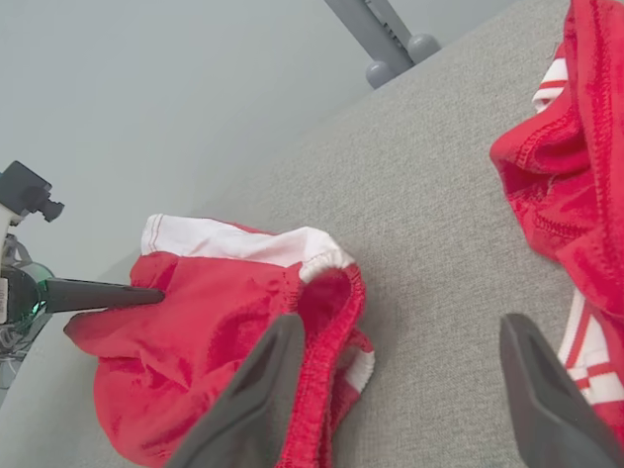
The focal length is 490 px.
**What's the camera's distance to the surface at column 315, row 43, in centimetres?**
Somewhere near 71.2 cm.

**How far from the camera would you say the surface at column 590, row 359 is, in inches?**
Looks like 5.4 in.

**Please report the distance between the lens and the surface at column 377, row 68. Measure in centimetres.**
Estimated at 72.2 cm.

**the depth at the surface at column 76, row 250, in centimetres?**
About 119.2 cm.

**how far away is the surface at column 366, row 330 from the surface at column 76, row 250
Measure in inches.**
Around 43.4 in.

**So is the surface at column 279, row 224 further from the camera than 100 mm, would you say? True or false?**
true

